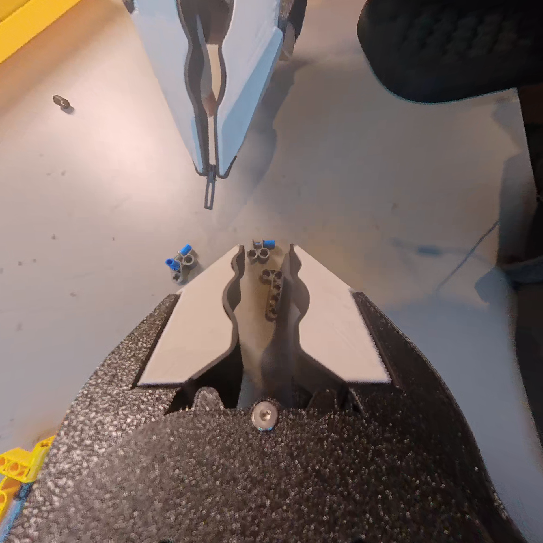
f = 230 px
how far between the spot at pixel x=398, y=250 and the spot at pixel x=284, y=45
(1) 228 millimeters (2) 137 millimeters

2

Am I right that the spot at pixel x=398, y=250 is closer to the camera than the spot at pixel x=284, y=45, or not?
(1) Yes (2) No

2

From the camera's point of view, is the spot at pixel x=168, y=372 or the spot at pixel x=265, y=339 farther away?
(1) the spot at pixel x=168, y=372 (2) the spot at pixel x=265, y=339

2

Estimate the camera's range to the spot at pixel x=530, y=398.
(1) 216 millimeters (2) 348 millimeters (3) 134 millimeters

3

